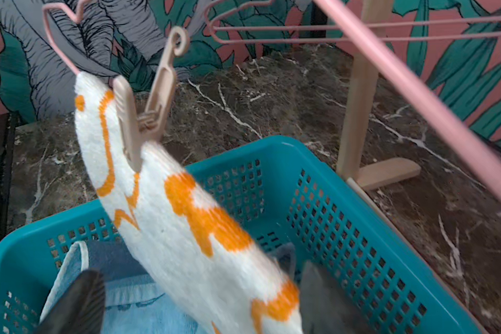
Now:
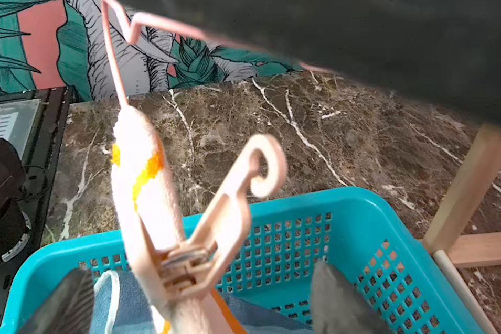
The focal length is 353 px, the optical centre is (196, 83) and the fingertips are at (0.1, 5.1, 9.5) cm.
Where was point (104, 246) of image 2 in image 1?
[69, 220]
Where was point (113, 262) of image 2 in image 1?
[79, 235]
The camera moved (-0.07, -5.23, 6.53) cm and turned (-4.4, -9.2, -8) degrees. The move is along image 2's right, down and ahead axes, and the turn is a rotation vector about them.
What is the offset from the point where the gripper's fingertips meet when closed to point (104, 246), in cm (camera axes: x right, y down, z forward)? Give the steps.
In image 1: (69, 220)
Lens distortion: small
Without the rotation = (69, 220) rotated by (4.4, 9.2, 8) degrees = (118, 171)
Disparity in y = 171 - 246 = -75 px
Pixels from centre = 171 - 83 = 88 px
Depth = (focal length * move down - pixels from centre * move ahead) / disparity = (353 * (-5.23) - 88 * 6.53) / (-75) = (-1846.19 - 574.64) / (-75) = -2420.83 / (-75) = 32.3 cm
Right of the camera ~ -8.4 cm
Down from the camera ~ 13.9 cm
Offset = (right, down, depth) - fingertips = (-8.4, 13.9, 32.3) - (0.1, 5.1, 9.5) = (-8.5, 8.8, 22.8) cm
Is that point where the fingertips would close? no
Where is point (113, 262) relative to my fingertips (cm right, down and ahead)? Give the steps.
In image 1: (79, 235)
Lens distortion: small
Without the rotation = (79, 235) rotated by (4.4, 9.2, 8) degrees = (125, 186)
Disparity in y = 186 - 262 = -76 px
Pixels from centre = 186 - 83 = 103 px
Depth = (focal length * move down - pixels from centre * move ahead) / disparity = (353 * (-5.23) - 103 * 6.53) / (-76) = (-1846.19 - 672.59) / (-76) = -2518.78 / (-76) = 33.1 cm
Right of the camera ~ -7.8 cm
Down from the camera ~ 15.8 cm
Offset = (right, down, depth) - fingertips = (-7.8, 15.8, 33.1) - (0.1, 5.1, 9.5) = (-7.9, 10.7, 23.6) cm
Is that point where the fingertips would close? no
